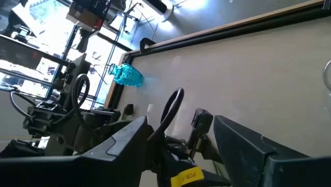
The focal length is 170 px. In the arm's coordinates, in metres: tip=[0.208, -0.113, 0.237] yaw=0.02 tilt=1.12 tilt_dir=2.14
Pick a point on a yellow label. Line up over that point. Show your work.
Yellow label: at (185, 177)
Spot straight below the gripper: (293, 159)
Gap right in the image ≈ -0.088 m
Gap up in the image ≈ -0.025 m
Image right, in the arm's axes = (cos(yaw), sin(yaw)) = (cos(0.02), sin(0.02)) = (1.000, 0.020)
Image up, in the arm's axes = (-sin(yaw), cos(yaw)) = (-0.020, 1.000)
Move = gap right × image right + gap up × image up = -0.088 × (1.000, 0.020) + (-0.025) × (-0.020, 1.000) = (-0.087, -0.027) m
New position = tip + move = (0.208, -0.113) + (-0.087, -0.027) = (0.121, -0.140) m
Length of the move = √((-0.087)² + (-0.027)²) = 0.091 m
Lined up before the move (within 0.02 m)? 0.091 ≥ 0.02, so no
